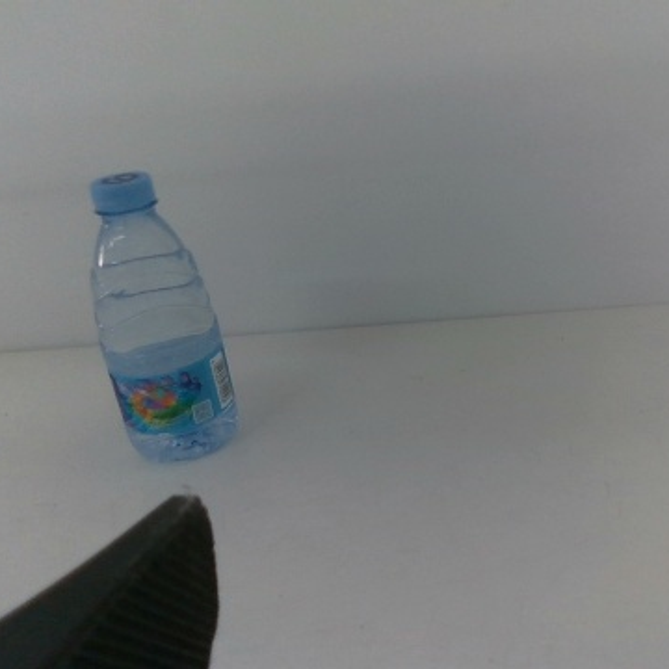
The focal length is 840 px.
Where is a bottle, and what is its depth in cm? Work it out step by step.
Location: (155, 314)
Edge pixels: (110, 177), (196, 456)
Apparent span = sqrt((196 - 110)^2 + (456 - 177)^2) = 292 px
Actual span ≈ 16.8 cm
Depth = focal length * actual span / apparent span = 840 * 16.8 / 292 = 48.3 cm
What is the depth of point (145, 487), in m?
0.48
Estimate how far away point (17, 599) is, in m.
0.40
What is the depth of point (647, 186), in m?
0.61
